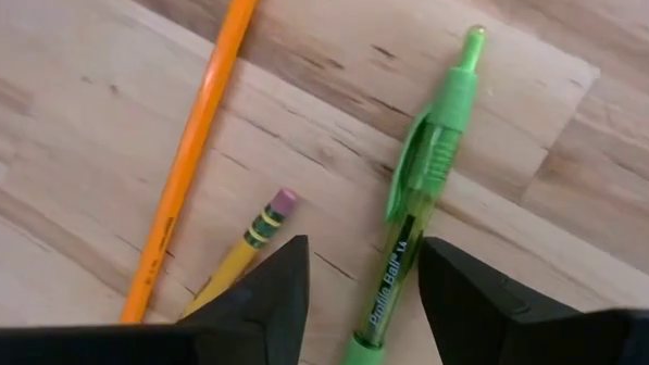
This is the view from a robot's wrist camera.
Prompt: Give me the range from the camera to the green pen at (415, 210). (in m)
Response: 0.085m

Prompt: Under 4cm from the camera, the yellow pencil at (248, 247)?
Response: no

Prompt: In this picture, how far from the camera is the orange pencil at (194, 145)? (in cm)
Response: 9.2cm

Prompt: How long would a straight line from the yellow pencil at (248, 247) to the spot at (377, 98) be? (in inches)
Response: 2.0in

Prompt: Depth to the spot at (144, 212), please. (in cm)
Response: 9.8cm

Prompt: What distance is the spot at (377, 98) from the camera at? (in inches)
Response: 3.4in

